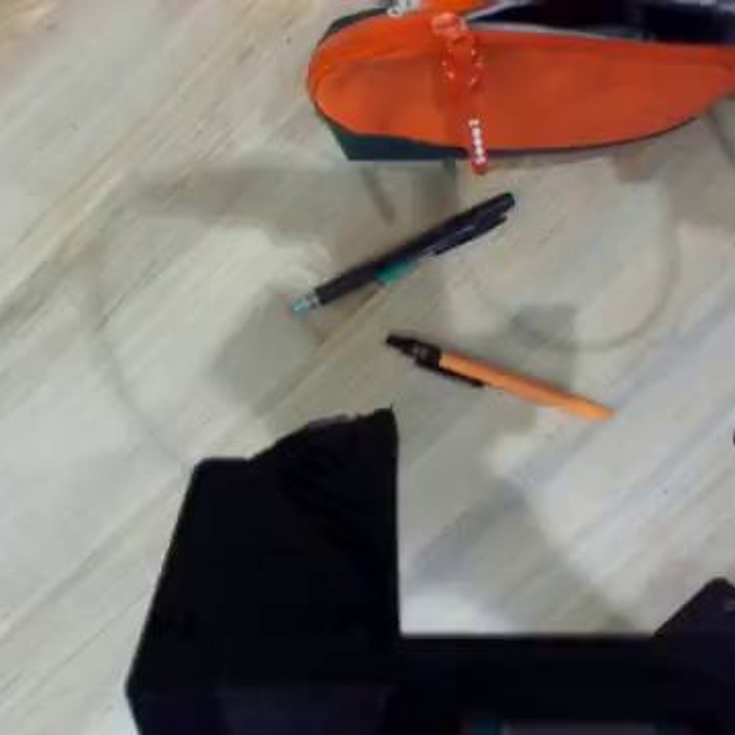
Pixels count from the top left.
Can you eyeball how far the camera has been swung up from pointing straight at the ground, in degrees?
8
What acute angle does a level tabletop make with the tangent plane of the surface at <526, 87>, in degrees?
59
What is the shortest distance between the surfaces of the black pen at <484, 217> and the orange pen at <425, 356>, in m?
0.031
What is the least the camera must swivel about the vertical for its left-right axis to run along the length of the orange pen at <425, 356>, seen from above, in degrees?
19
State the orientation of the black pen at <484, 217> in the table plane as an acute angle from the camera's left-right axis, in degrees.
27
